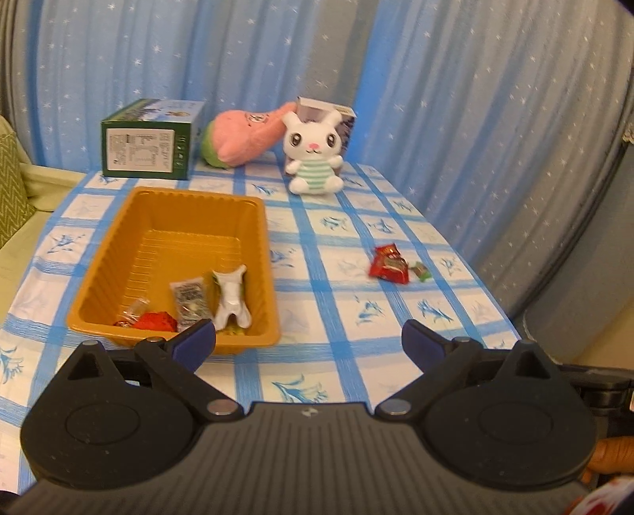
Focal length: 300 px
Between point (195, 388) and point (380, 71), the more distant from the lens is point (380, 71).
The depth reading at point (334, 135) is 59.5 cm.
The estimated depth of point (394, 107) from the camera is 82.4 cm.
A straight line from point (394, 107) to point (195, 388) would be 94.7 cm long.
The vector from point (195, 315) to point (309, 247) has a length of 24.2 cm.
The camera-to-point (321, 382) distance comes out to 30.6 cm.
